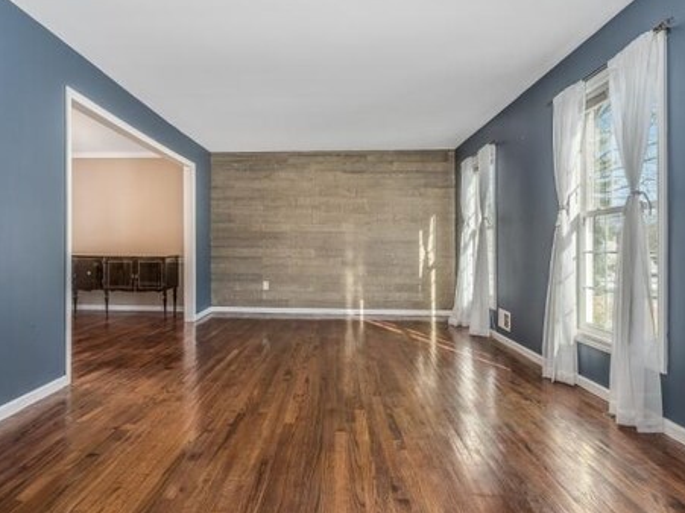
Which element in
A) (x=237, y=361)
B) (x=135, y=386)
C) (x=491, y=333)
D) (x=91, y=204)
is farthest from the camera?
(x=91, y=204)

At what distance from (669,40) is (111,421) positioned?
375cm

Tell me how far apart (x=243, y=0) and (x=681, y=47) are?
7.89 feet

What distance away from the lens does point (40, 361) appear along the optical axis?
115 inches

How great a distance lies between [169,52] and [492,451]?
3.43 metres

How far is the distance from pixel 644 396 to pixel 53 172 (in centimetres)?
395

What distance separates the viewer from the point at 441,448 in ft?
7.66

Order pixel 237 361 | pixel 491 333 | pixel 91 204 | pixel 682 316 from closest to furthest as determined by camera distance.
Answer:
1. pixel 682 316
2. pixel 237 361
3. pixel 491 333
4. pixel 91 204

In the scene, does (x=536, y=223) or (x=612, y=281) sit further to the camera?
(x=536, y=223)

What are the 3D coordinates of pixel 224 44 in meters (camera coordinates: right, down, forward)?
(-0.88, -1.56, 3.31)

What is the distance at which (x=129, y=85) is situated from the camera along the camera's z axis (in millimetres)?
4057

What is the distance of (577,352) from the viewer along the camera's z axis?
354 cm

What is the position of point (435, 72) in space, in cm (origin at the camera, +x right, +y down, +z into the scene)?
(78, -157, 397)

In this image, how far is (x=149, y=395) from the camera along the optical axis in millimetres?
3022

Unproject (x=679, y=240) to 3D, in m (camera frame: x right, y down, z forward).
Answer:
(1.76, -0.08, 2.54)

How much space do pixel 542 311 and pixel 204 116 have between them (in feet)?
13.3

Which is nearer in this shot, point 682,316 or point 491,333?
point 682,316

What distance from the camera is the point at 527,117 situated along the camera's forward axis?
446 cm

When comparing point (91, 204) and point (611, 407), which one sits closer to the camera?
point (611, 407)

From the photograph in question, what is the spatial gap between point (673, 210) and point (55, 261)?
3832 millimetres

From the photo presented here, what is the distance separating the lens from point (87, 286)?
6420 millimetres

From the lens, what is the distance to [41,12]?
2.77 m

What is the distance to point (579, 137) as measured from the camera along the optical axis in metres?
3.52
